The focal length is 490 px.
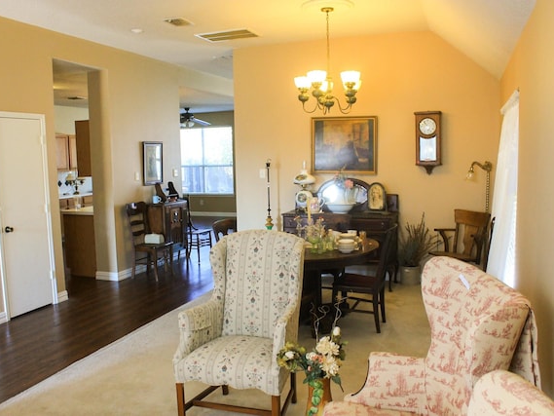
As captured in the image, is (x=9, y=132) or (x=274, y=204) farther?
(x=274, y=204)

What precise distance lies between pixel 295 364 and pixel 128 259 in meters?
4.68

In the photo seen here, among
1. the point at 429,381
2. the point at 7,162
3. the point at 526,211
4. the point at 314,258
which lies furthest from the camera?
the point at 7,162

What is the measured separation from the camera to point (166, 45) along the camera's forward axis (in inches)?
237

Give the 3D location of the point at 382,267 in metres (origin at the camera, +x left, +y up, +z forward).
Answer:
(-0.88, -0.50, 4.17)

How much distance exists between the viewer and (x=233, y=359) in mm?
2660

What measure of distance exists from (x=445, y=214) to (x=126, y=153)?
13.2ft

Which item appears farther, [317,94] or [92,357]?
[317,94]

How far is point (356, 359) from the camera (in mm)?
3675

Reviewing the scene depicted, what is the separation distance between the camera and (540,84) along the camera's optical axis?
244cm

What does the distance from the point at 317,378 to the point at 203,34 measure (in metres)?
4.38

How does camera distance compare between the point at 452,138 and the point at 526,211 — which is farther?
the point at 452,138

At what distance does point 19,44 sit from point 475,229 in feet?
16.6

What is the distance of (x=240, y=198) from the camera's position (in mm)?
6456

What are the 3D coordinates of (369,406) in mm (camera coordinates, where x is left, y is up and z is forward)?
(-402, -864, 2155)

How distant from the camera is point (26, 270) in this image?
4.95m

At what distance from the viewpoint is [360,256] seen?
12.9 feet

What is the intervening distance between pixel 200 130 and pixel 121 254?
6.93 meters

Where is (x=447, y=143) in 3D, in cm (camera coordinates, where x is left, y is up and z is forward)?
(-192, 72, 559)

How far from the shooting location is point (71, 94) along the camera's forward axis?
8384 millimetres

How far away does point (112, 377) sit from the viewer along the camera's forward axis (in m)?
3.45

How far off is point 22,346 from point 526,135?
4.09 m

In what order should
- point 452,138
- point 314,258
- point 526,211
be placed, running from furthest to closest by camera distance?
point 452,138
point 314,258
point 526,211
